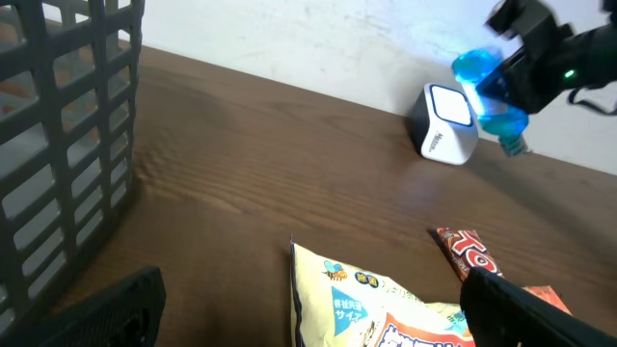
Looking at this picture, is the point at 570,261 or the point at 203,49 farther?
the point at 203,49

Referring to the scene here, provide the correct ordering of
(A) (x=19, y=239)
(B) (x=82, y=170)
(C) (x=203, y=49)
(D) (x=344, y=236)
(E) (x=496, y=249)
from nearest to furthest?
(A) (x=19, y=239) < (B) (x=82, y=170) < (D) (x=344, y=236) < (E) (x=496, y=249) < (C) (x=203, y=49)

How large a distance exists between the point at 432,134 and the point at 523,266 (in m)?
0.217

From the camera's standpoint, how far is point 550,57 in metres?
0.336

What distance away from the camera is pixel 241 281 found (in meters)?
0.254

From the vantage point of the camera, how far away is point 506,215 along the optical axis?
1.463ft

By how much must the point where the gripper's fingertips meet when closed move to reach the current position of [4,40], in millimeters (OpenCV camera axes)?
(-103, -79, 10)

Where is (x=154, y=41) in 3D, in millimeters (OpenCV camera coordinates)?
(-277, -234, 549)

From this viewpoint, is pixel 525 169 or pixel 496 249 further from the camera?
pixel 525 169

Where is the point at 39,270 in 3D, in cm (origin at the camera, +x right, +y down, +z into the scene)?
(-14.6, 5.1, 16.6)

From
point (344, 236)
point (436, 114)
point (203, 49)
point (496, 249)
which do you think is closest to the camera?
point (344, 236)

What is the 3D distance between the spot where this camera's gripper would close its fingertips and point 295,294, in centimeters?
12.2

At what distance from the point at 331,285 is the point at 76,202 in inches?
6.25

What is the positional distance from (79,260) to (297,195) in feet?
0.673

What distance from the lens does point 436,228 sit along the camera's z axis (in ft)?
1.241

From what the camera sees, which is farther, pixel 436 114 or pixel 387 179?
pixel 436 114

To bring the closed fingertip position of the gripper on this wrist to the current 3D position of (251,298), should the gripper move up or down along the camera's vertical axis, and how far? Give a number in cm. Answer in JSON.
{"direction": "down", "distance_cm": 6.4}

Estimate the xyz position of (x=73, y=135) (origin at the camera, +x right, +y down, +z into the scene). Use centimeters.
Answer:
(-11.8, -1.9, 15.3)

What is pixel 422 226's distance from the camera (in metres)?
0.372

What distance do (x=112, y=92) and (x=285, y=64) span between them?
16.51 inches

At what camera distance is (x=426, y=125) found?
0.497m

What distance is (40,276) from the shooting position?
174 mm

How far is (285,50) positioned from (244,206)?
0.343 m

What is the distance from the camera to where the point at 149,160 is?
332 millimetres

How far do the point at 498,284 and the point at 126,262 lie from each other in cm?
25.1

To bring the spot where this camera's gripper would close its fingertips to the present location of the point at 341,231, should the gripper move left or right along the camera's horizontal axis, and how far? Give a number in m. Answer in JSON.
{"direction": "right", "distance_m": 0.033}

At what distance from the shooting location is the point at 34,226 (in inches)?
6.16
